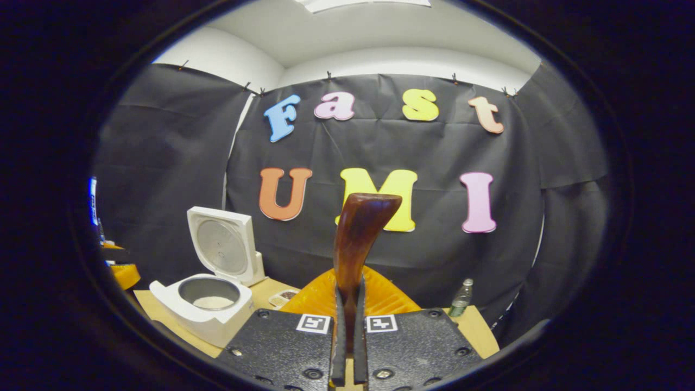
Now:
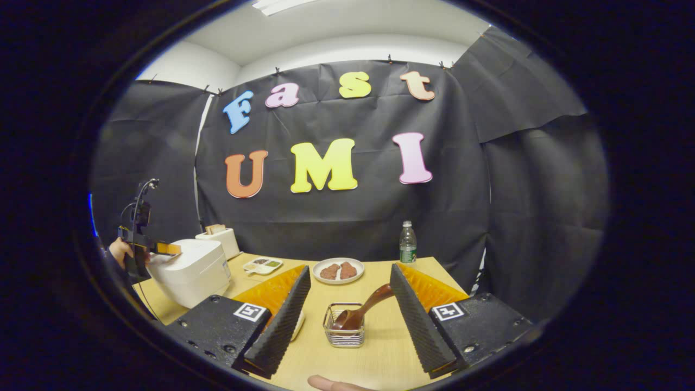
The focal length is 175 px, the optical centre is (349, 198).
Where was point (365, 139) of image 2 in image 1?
[429, 174]
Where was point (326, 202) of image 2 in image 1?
[375, 242]
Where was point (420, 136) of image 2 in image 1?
[489, 177]
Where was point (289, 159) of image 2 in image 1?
[337, 186]
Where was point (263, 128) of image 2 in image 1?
[309, 142]
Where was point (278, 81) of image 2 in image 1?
[330, 88]
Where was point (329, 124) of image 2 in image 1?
[388, 149]
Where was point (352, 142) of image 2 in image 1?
[414, 176]
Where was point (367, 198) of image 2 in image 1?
[424, 244]
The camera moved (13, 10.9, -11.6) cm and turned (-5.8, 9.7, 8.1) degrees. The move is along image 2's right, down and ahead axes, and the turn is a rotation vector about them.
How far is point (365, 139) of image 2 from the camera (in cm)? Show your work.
Match in image 1: (429, 174)
Lens distortion: too large to triangulate
Depth ~ 87.0 cm
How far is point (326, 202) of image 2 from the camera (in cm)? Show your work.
Match in image 1: (375, 242)
Lens distortion: too large to triangulate
Depth ~ 86.8 cm
